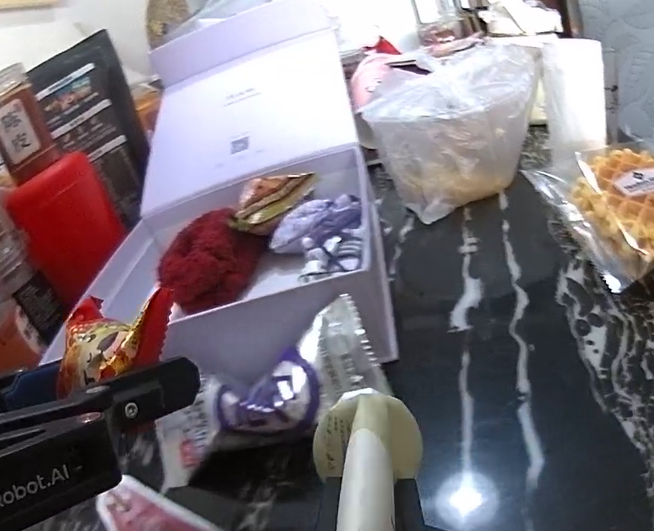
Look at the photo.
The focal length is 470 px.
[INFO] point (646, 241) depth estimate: 216 mm
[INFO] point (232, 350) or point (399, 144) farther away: point (399, 144)
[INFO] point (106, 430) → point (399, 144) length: 316 mm
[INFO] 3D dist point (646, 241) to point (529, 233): 105 mm
